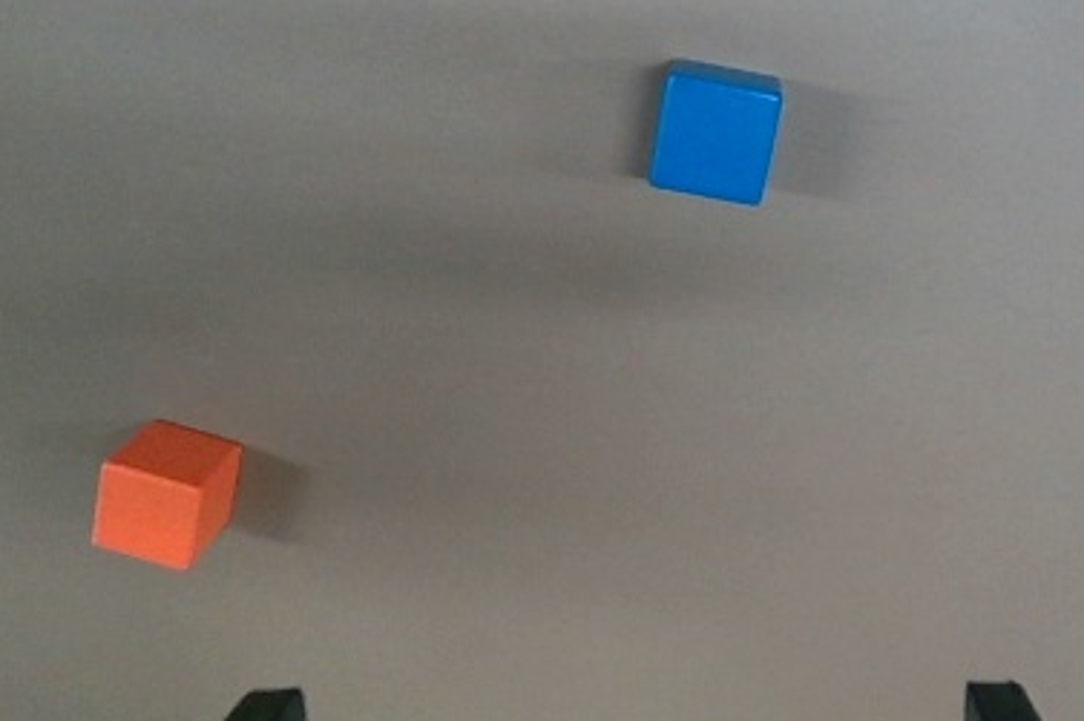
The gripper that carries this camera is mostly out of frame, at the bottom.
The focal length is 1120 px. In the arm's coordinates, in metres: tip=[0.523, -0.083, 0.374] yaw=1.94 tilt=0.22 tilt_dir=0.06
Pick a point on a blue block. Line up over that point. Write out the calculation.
Blue block: pixel (717, 133)
Where the gripper would land: (731, 185)
Offset right in the image: about -0.006 m
Offset up in the image: about 0.023 m
Image right, in the arm's axes = (cos(yaw), sin(yaw)) = (cos(1.94), sin(1.94)) = (-0.361, 0.933)
Image up, in the arm's axes = (-sin(yaw), cos(yaw)) = (-0.933, -0.361)
Move = offset right * image right + offset up * image up = -0.006 * (-0.361, 0.933) + 0.023 * (-0.933, -0.361) = (-0.019, -0.014) m
Goal = tip + move = (0.523, -0.083) + (-0.019, -0.014) = (0.504, -0.097) m
Distance to move = sqrt((-0.019)^2 + (-0.014)^2) = 0.024 m
Lined up already (within 0.02 m)? 0.024 >= 0.02, so no
